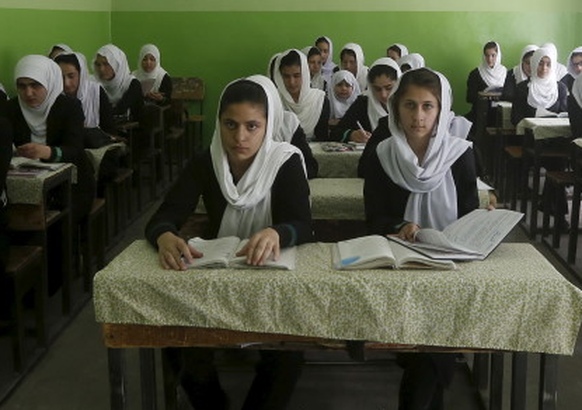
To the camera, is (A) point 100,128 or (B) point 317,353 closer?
(B) point 317,353

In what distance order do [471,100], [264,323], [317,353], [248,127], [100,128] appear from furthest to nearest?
[471,100] > [100,128] > [317,353] > [248,127] > [264,323]

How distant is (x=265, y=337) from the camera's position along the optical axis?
1.85 m

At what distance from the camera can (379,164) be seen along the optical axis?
2417 millimetres

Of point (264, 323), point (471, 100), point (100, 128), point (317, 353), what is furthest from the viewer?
point (471, 100)

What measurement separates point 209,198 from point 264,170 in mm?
245

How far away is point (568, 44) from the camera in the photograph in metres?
7.50

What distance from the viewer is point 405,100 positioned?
2.29 metres

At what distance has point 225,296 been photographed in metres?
1.78

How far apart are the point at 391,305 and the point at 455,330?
0.55ft

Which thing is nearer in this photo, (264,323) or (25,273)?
(264,323)

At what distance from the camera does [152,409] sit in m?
2.35

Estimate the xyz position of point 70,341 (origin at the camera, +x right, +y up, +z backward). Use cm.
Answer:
(-96, -59, -340)

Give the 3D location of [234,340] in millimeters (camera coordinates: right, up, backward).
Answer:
(-130, -327, -1834)

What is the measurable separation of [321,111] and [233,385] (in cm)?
278

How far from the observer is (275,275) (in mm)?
1766

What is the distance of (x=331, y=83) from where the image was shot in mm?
6531

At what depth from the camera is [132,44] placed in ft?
26.4

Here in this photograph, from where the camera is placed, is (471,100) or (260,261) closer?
(260,261)

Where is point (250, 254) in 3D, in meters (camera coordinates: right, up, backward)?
(-0.09, -0.12, -1.81)

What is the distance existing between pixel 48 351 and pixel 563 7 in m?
6.44

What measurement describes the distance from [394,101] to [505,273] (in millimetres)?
835

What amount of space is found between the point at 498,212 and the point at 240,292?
2.66 feet
